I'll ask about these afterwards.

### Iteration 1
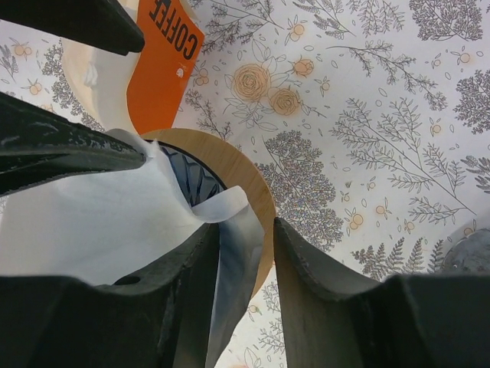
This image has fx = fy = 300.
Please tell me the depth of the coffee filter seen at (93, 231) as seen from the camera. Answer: 14.9 centimeters.
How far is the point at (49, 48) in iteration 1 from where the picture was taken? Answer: 33.3 centimeters.
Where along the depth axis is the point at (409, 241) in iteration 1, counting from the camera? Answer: 30.3 centimeters.

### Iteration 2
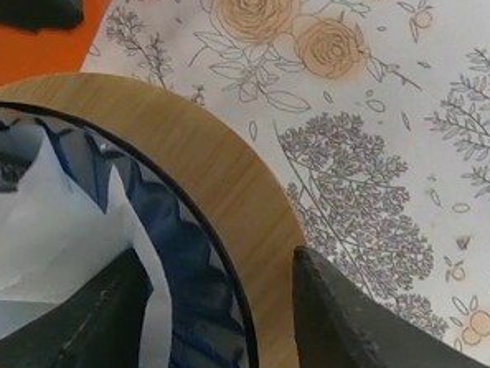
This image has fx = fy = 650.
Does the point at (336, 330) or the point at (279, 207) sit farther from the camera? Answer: The point at (279, 207).
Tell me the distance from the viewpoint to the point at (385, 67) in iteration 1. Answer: 29.7 centimeters.
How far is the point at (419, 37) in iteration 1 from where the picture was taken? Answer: 29.3 centimeters.

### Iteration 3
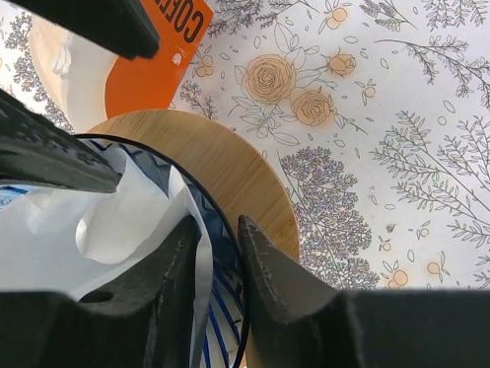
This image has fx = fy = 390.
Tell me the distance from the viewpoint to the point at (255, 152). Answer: 15.4 centimeters.
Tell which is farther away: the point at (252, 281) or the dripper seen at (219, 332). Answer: The dripper seen at (219, 332).

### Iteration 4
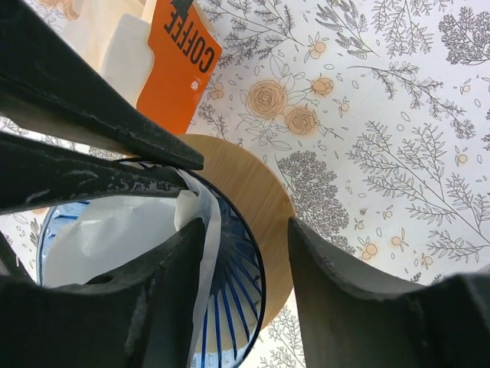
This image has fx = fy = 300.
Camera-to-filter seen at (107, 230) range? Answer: 12.8 centimeters.
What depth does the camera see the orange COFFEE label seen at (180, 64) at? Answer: 25.7 centimeters.
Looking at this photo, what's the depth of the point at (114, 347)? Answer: 5.8 centimeters.
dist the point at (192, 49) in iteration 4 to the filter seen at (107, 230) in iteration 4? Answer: 19.7 centimeters.

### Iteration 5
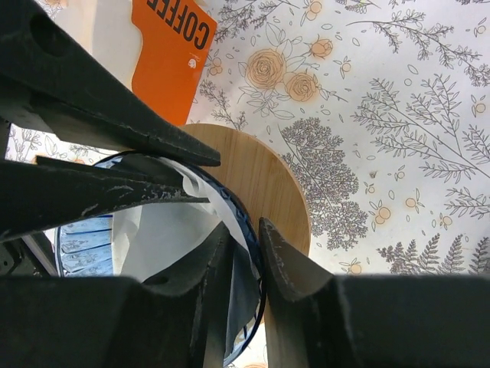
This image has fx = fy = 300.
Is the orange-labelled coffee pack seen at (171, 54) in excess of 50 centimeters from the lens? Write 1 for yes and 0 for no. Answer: 0
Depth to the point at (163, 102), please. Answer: 27.8 centimeters.
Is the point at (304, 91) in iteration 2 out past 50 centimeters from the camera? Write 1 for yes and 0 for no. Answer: 0
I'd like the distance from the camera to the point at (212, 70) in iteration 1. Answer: 31.5 centimeters.
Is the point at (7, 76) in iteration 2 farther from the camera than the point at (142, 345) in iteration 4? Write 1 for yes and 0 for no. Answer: 1
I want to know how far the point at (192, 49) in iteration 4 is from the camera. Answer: 26.6 centimeters.
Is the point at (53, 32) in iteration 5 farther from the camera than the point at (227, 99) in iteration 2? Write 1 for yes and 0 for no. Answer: 0
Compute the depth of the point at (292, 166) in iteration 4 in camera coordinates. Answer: 29.8 centimeters.
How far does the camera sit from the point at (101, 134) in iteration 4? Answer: 8.0 centimeters.
